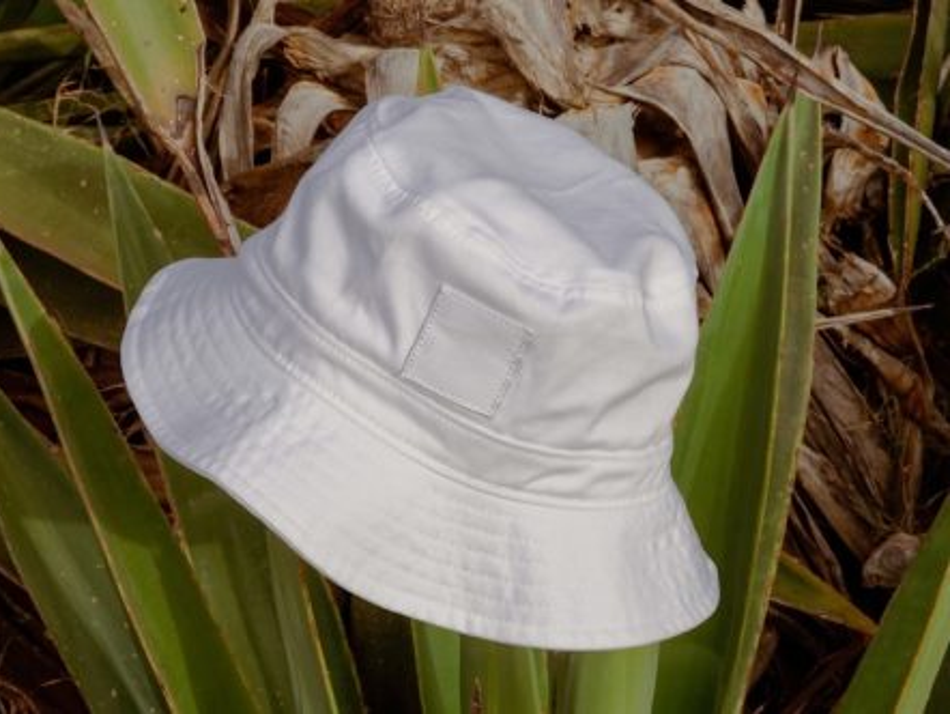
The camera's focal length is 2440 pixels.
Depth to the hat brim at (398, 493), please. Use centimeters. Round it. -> 115 centimeters.
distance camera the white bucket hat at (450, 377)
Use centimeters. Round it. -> 116 centimeters.
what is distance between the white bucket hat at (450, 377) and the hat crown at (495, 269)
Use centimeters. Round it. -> 6 centimeters.
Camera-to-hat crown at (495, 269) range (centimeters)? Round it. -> 115 centimeters.
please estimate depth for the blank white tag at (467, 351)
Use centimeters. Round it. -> 115 centimeters.
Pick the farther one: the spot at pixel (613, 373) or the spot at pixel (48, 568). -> The spot at pixel (48, 568).
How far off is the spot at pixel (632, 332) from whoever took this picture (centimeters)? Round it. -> 117 centimeters.
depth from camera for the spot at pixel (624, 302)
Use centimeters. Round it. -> 117 centimeters.
